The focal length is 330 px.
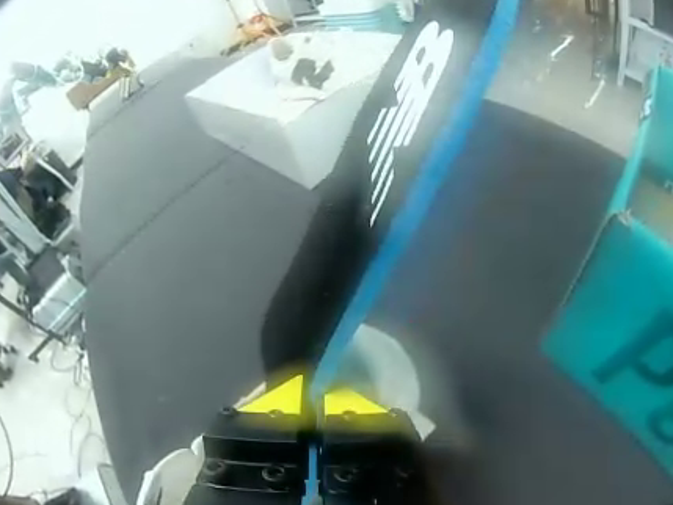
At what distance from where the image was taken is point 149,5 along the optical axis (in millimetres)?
2826

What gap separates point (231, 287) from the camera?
35.6cm

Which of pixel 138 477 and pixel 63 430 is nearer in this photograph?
pixel 138 477

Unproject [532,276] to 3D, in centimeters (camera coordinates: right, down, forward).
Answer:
(17.8, 2.1, 26.3)

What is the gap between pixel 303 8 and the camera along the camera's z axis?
4.022 meters

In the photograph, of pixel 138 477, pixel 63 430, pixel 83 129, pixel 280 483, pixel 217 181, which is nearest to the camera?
pixel 280 483

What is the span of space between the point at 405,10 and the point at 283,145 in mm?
3232

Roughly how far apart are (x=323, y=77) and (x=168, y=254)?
38.3cm

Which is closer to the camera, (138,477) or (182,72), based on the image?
(138,477)

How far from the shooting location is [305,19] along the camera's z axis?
13.014 ft

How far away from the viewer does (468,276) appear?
284mm

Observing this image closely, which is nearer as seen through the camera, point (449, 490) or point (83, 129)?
point (449, 490)

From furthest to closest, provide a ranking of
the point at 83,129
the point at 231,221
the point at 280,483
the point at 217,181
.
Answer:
1. the point at 83,129
2. the point at 217,181
3. the point at 231,221
4. the point at 280,483

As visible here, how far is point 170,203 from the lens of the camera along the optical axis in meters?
0.513

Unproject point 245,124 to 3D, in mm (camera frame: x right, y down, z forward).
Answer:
(-124, -178, 424)

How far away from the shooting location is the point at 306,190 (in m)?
0.419

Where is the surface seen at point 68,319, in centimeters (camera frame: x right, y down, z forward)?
(-155.6, 38.6, 143.7)

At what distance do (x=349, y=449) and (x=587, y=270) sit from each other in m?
0.160

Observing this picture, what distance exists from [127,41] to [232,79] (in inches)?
158.83

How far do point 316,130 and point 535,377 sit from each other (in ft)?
1.121

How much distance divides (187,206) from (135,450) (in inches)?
14.45

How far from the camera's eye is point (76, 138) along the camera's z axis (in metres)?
3.135

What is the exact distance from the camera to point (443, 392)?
0.232 metres
